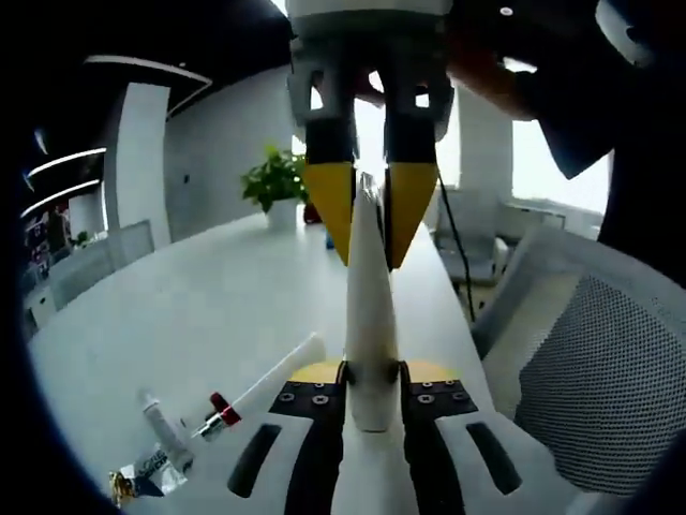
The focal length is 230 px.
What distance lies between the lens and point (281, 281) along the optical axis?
42.4cm

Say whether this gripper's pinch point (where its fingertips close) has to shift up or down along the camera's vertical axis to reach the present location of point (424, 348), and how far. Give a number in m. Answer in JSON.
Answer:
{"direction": "down", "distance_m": 0.048}

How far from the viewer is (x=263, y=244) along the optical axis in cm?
68.7

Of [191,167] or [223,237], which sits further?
[191,167]

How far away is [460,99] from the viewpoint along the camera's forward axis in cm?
162.6

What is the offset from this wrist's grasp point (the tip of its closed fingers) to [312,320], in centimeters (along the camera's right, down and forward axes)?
(-7.2, 2.9, 18.2)

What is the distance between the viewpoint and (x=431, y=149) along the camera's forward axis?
0.267 ft

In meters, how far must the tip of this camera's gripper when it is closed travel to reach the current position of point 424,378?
0.047

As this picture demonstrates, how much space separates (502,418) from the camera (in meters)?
0.050

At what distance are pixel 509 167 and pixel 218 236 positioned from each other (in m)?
2.445

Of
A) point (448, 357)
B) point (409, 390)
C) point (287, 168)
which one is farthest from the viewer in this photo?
point (287, 168)

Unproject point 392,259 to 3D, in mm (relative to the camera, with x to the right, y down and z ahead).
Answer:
(11, -2, 95)

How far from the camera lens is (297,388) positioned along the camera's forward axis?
79 mm

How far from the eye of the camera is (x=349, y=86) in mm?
80

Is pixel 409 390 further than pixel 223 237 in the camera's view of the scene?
No

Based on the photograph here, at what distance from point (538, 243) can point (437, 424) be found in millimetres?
245

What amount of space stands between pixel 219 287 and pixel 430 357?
0.415 meters

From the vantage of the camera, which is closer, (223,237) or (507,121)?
(223,237)

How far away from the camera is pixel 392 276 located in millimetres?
440

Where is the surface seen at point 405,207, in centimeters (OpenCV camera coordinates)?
(1.6, -2.2, 8.7)

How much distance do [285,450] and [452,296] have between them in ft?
1.164

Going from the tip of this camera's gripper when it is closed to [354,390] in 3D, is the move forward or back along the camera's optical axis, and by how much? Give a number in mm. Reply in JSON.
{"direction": "back", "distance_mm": 21}

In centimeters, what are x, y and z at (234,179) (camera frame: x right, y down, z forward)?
(-148.8, -94.9, 212.8)

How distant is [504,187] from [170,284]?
2502 mm

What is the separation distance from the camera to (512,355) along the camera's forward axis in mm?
205

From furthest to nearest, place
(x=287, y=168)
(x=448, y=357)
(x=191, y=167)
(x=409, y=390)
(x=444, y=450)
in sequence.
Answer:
(x=191, y=167), (x=287, y=168), (x=448, y=357), (x=409, y=390), (x=444, y=450)

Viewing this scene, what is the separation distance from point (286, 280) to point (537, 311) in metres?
0.418
